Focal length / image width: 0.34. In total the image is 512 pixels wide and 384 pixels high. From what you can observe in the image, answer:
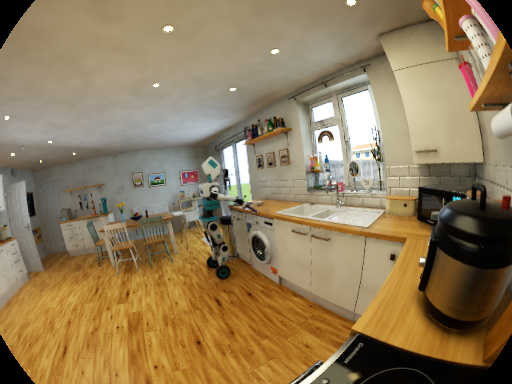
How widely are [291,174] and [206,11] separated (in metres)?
2.091

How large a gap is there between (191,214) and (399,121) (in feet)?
12.100

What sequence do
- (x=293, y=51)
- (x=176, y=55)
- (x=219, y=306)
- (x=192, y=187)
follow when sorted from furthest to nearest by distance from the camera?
(x=192, y=187)
(x=219, y=306)
(x=293, y=51)
(x=176, y=55)

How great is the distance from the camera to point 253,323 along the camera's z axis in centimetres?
132.6

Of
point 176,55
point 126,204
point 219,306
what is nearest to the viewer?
point 176,55

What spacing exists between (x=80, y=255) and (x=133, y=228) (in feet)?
7.649

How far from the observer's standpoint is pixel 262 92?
204.9 cm

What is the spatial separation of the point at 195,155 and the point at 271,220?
12.798ft

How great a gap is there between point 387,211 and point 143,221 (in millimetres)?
3172

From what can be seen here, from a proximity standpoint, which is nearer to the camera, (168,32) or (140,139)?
(168,32)

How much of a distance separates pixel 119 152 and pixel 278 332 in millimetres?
5000

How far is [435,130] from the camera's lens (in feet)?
2.251

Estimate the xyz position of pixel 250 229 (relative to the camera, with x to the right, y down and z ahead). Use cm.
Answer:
(-7.2, 49.3, 228.4)

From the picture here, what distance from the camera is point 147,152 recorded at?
13.626 ft

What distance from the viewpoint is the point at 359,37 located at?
86.6 cm

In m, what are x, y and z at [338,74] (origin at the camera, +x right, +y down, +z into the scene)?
(0.897, -1.277, 1.474)

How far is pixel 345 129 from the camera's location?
1.758m

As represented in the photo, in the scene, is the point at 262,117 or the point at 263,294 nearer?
the point at 263,294

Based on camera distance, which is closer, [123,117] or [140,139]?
[123,117]

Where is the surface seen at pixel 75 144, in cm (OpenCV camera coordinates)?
(-340.8, -89.7, 198.5)

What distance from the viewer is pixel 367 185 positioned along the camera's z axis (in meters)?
1.532

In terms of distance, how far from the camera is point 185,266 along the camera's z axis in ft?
8.448

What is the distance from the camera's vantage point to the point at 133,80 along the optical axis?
116.1 cm
